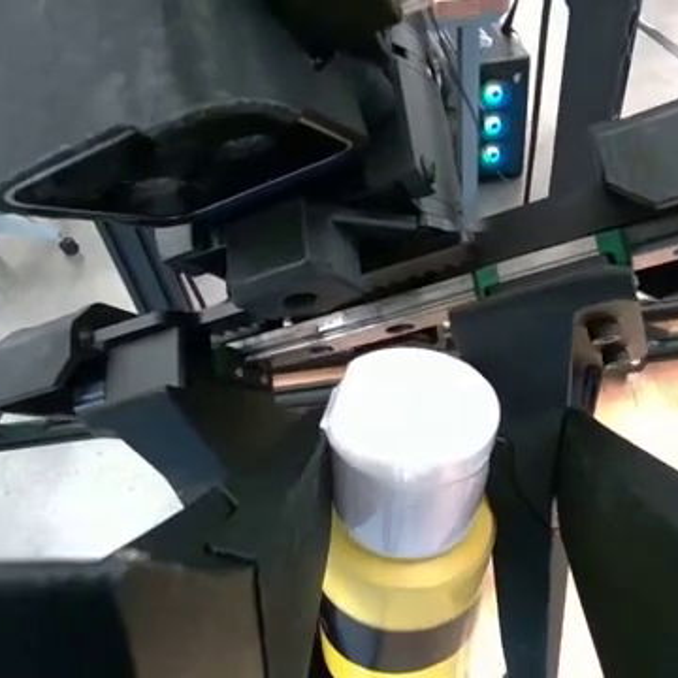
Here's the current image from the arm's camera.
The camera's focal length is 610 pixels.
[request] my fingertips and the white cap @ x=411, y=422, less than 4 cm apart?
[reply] Yes.
